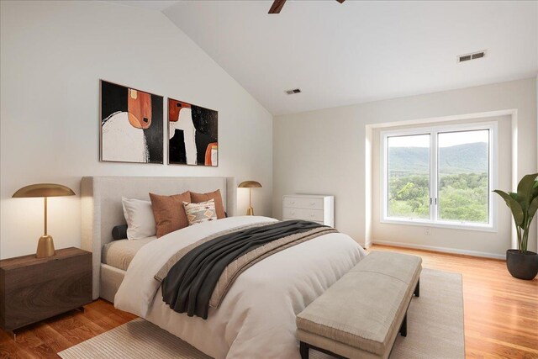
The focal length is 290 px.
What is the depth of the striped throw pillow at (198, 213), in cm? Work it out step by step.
Endpoints: (185, 214), (215, 209)
Real size ≈ 34.6 cm
Size in pixels = √((215 − 185)² + (214 − 209)²) = 30 px
Depth = focal length × real size / size in pixels = 290 × 34.6 / 30 = 334.5 cm
